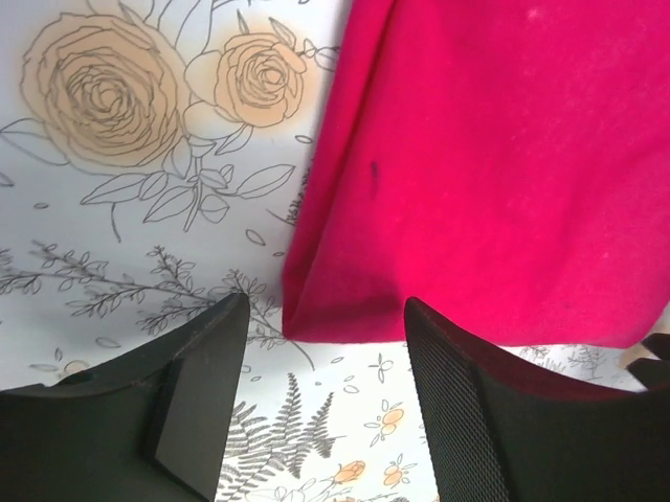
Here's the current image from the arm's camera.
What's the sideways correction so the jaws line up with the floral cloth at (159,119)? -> 46 millimetres to the left or so.
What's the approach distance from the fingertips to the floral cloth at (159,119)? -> It's 20 millimetres.
